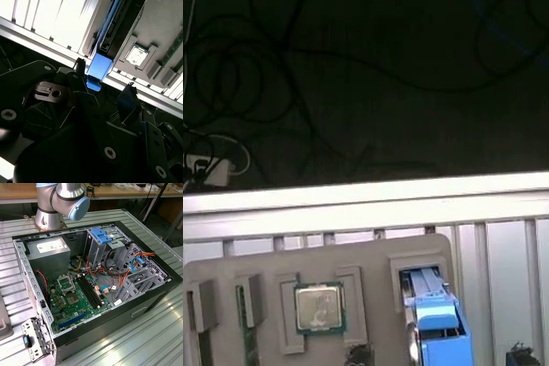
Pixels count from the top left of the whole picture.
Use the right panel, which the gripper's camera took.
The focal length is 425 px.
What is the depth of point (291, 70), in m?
1.114
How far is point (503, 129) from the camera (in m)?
1.123
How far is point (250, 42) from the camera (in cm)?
111.5
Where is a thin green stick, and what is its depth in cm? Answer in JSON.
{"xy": [253, 350], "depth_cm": 30.9}
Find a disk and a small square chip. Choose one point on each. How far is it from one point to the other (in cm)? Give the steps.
Disk: pixel (445, 339), depth ≈ 17.4 cm
Small square chip: pixel (319, 308), depth ≈ 30.9 cm
Gap in the image plane ≈ 8.2 cm
Depth gap = 30.9 - 17.4 = 13.5 cm
Straight-line distance = √(gap in the image plane² + depth gap²) = √(8.2² + 13.5²) = 15.8 cm
